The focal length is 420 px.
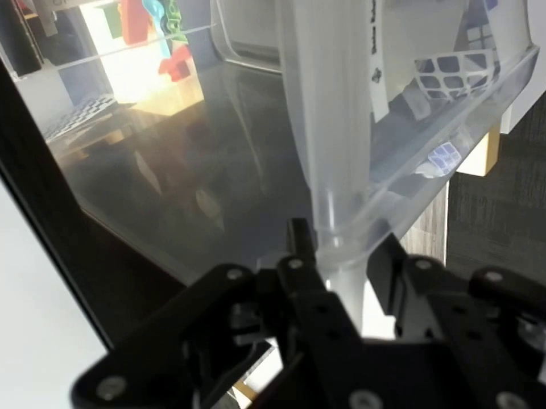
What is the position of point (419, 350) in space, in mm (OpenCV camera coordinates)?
(33, 33, 95)

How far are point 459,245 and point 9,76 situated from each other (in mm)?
1706

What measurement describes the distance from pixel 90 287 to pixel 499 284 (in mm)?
152

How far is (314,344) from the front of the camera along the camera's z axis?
0.283ft

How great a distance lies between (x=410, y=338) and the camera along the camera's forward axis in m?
0.123

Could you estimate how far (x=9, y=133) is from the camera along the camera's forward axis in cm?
13.6

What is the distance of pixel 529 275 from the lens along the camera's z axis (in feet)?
4.905

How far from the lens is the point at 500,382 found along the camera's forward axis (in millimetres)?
75

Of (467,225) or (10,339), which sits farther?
(467,225)

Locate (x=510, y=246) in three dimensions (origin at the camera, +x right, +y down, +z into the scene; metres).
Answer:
(0.831, 0.147, 1.487)

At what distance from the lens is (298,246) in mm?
144

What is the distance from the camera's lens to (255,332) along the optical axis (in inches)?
4.72

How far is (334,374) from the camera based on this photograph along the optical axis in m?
0.075

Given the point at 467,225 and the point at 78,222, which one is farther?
the point at 467,225

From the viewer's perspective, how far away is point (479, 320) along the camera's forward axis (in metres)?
0.096

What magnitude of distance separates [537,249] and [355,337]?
5.244 ft

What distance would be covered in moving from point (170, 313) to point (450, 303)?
0.068 meters

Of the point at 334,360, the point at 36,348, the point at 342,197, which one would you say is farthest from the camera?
the point at 36,348

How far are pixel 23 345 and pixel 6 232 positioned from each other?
0.170 feet

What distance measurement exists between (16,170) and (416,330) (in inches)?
5.43

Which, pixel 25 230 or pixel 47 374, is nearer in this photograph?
pixel 25 230

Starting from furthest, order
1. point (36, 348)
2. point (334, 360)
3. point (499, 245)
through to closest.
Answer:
point (499, 245)
point (36, 348)
point (334, 360)

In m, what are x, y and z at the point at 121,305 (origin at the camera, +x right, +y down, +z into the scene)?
(-0.070, 0.046, 0.190)
